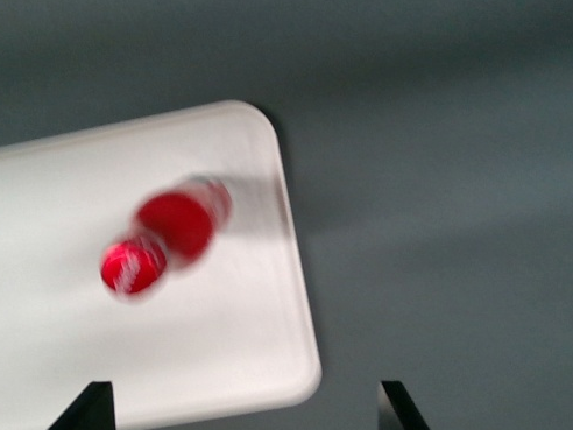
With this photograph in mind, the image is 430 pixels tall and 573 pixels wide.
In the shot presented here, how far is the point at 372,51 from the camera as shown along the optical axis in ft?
1.178

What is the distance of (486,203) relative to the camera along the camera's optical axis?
0.384m

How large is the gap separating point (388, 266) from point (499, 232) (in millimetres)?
98

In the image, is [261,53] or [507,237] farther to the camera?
[507,237]

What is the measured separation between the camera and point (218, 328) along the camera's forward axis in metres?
0.393

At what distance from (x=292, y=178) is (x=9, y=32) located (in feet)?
0.819

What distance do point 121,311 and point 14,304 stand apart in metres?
0.096

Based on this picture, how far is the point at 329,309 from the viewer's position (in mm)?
395

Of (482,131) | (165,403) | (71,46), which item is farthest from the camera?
(165,403)

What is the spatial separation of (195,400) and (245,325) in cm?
8.9

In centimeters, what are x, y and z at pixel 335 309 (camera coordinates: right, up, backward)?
(4.3, -8.4, -39.6)

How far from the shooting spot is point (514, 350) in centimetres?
40.9

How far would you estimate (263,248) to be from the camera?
0.382 metres

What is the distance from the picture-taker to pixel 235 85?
359 mm

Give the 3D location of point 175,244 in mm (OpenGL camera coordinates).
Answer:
(-61, -16, -245)

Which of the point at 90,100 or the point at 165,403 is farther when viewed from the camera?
the point at 165,403

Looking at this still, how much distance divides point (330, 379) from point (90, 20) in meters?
0.363

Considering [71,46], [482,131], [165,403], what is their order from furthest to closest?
[165,403] > [482,131] > [71,46]

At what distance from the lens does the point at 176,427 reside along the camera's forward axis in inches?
16.22

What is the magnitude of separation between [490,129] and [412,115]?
0.066 m

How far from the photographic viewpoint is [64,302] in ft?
1.265

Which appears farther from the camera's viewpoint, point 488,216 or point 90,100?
point 488,216

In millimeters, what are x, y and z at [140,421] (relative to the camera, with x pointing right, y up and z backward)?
(-138, -195, -408)
